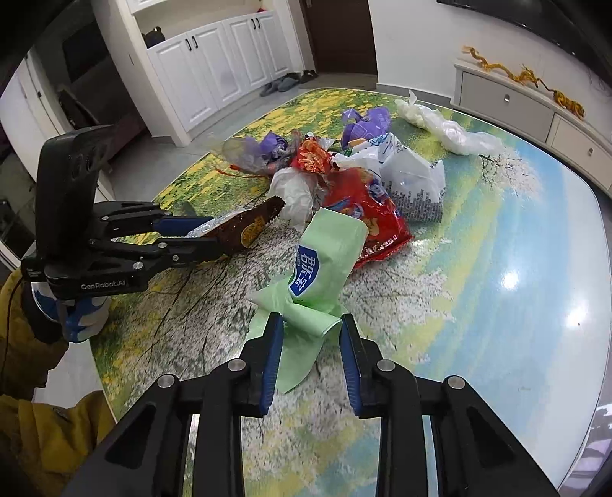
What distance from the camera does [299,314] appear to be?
0.12m

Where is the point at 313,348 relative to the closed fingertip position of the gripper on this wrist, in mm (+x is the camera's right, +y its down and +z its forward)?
(1, 15, 3)

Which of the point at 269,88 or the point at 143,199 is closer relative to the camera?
the point at 143,199

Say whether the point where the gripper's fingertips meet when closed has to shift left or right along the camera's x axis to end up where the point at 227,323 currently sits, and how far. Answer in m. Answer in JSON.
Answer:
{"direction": "left", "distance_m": 0.062}

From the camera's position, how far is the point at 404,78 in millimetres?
1247

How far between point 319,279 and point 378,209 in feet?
0.21

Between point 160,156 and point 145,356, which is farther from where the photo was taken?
point 160,156

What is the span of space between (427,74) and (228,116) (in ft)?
5.61

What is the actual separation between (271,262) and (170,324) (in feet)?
0.34

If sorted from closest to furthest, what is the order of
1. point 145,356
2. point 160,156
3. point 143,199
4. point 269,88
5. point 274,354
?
point 274,354
point 145,356
point 143,199
point 160,156
point 269,88

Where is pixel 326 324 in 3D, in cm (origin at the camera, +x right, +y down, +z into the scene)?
(0.8, 3.1, 11.3)

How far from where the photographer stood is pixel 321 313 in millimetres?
119

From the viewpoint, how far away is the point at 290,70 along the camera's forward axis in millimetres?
2047

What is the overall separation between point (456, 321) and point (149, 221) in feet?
0.83

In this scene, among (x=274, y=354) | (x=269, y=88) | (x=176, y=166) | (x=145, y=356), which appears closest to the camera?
(x=274, y=354)

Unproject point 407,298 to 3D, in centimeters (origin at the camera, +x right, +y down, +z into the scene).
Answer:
(6.4, 2.4, 14.5)

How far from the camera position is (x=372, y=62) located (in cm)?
166.5

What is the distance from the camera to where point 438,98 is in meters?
1.20

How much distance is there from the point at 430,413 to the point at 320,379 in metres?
0.08

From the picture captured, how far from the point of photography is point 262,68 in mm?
1759

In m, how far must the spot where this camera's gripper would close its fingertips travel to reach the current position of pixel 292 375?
0.04

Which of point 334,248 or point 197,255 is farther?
point 197,255

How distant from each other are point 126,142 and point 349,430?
3.73 metres

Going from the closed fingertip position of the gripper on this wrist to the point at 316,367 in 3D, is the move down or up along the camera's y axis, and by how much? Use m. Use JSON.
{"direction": "down", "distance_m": 0.028}

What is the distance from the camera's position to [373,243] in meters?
0.16

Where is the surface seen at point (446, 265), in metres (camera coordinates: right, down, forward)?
(0.098, 0.004, 0.151)

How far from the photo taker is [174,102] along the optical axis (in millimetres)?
1311
